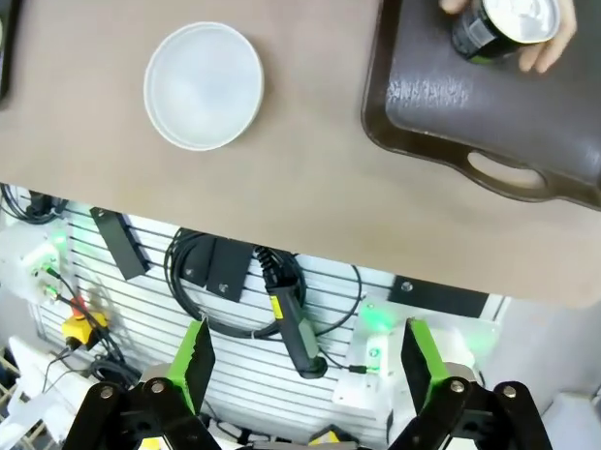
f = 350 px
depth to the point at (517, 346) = 132.7 cm
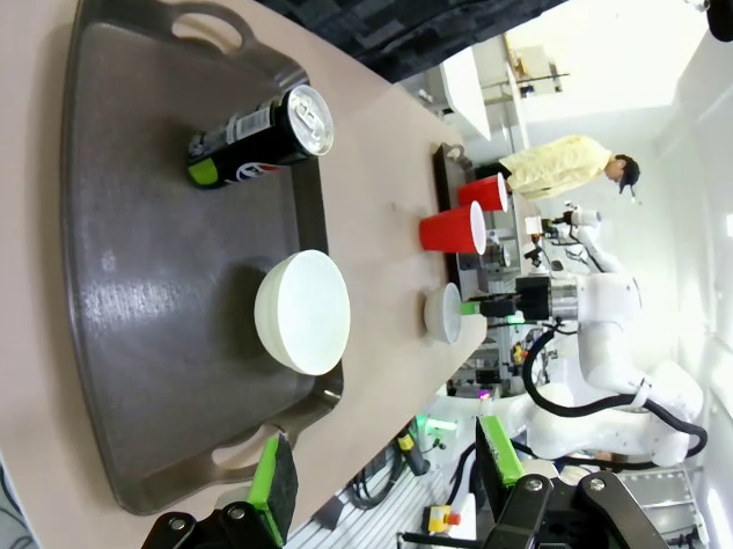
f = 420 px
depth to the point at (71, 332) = 22.6 cm
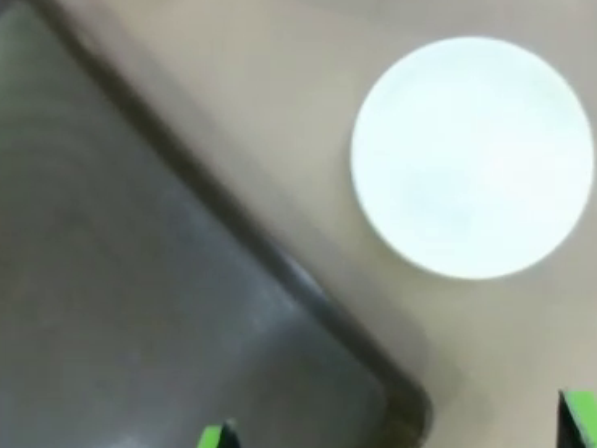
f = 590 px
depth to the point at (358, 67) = 31.2 cm
